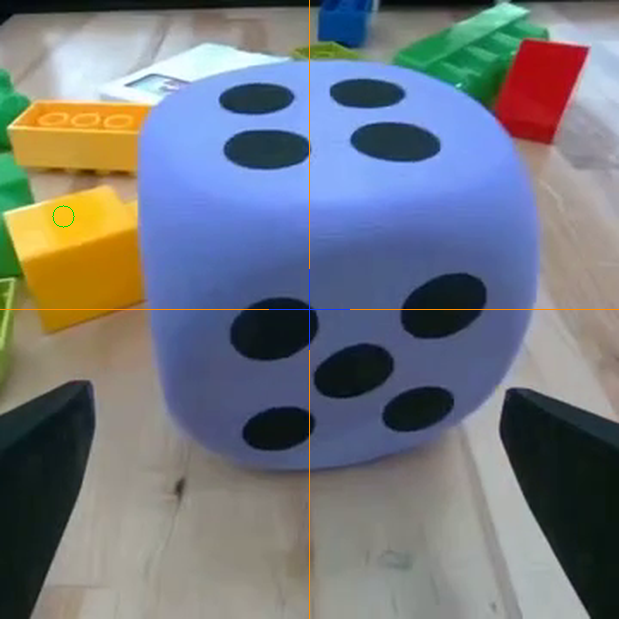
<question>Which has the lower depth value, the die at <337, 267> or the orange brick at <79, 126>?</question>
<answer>Pretty sure it's the die.</answer>
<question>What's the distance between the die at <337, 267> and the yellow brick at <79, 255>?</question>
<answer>I'd say 103 millimeters.</answer>
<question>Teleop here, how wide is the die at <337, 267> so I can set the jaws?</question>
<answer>It measures about 72 millimeters.</answer>
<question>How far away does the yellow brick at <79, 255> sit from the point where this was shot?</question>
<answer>171 millimeters.</answer>
